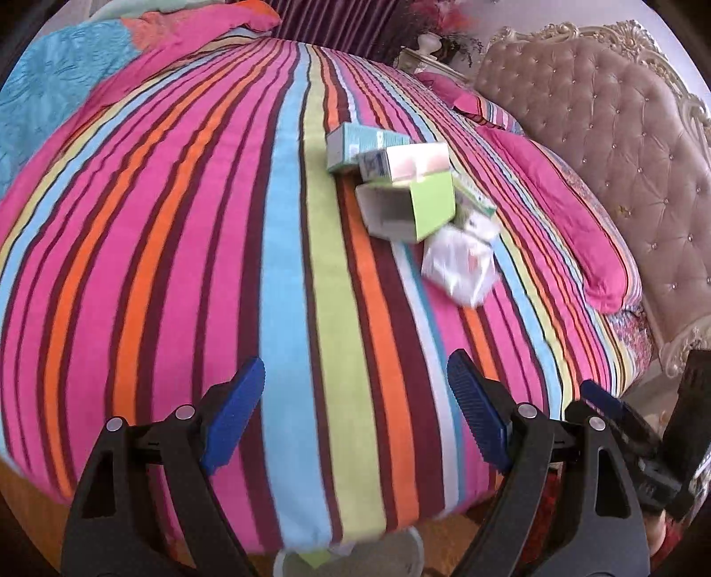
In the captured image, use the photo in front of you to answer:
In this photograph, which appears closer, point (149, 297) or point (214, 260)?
point (149, 297)

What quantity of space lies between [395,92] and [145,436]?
87.3cm

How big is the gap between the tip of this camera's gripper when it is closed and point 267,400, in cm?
5.8

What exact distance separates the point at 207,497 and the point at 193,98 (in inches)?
18.62

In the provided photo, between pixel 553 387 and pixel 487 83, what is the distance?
5.340 ft

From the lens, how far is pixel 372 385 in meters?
0.17

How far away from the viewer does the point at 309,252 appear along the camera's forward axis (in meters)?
0.21

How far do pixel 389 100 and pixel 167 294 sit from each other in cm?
65.4

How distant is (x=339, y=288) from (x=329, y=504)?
14.9 centimetres

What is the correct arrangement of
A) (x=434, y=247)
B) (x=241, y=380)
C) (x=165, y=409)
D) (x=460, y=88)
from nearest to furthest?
(x=241, y=380), (x=165, y=409), (x=434, y=247), (x=460, y=88)

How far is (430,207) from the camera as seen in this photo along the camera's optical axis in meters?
0.22

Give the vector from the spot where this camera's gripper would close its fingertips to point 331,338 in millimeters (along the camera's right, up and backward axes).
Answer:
(-15, 2, -46)

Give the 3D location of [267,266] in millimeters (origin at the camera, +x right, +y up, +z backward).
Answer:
(-62, 16, -188)

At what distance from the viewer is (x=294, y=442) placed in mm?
135

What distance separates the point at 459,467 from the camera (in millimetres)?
157

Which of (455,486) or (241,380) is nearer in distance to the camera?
(241,380)

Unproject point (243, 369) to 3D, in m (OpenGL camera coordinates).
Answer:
(-0.043, -0.031, -0.096)

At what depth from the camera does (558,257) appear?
408 millimetres

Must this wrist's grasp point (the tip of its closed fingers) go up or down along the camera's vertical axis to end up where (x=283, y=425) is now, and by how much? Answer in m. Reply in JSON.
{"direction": "down", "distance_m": 0.043}

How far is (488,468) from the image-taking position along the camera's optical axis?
0.538 feet

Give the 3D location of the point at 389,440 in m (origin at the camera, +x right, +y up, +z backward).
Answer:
(0.022, -0.096, -0.153)

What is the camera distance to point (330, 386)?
0.521ft

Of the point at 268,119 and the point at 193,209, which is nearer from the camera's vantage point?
the point at 193,209

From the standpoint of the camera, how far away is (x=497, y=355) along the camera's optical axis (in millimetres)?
220

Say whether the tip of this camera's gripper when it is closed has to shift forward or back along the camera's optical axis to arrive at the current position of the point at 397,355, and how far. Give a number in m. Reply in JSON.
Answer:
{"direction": "forward", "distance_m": 0.056}

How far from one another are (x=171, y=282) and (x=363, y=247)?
15.5 centimetres

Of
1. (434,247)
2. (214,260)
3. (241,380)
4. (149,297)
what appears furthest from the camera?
(434,247)
